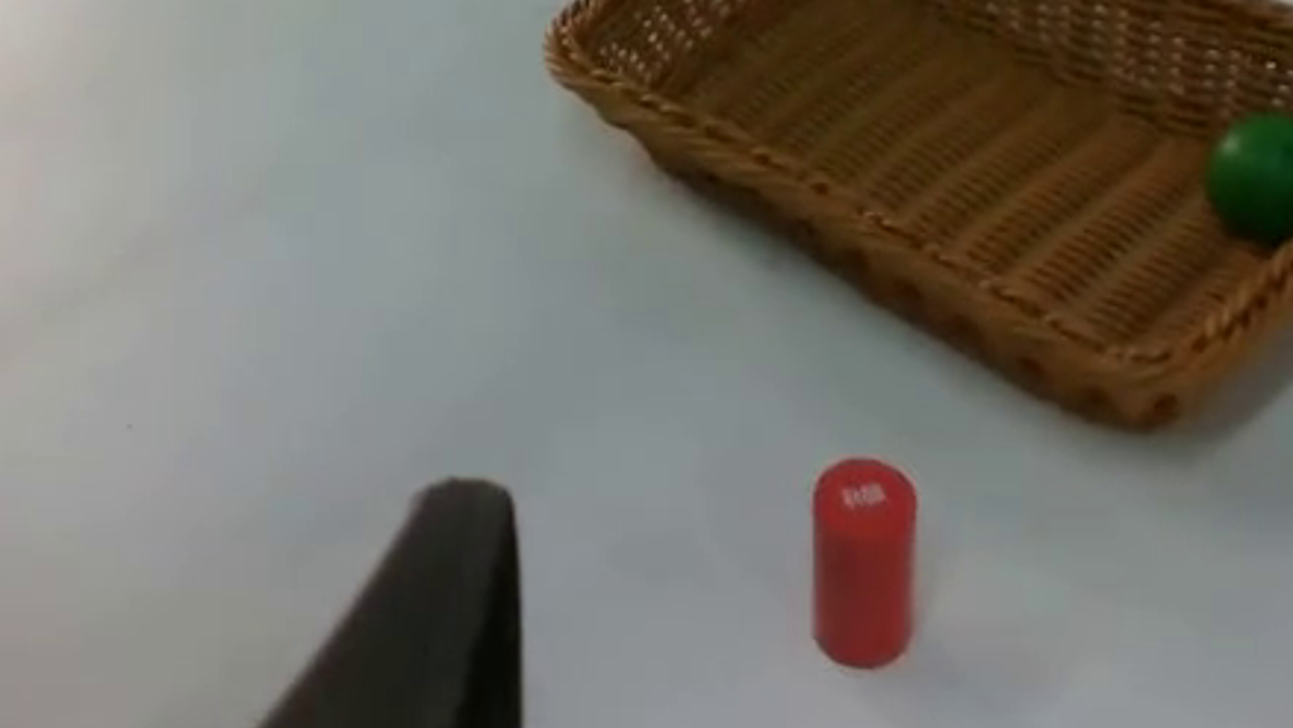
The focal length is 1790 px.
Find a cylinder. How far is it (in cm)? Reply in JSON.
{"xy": [864, 561], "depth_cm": 49.7}
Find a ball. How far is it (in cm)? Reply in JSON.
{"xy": [1273, 175], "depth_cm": 60.8}
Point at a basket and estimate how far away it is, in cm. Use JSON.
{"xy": [923, 263], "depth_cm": 58.3}
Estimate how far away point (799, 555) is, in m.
0.56
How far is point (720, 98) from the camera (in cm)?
72.6
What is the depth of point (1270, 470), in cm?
57.4
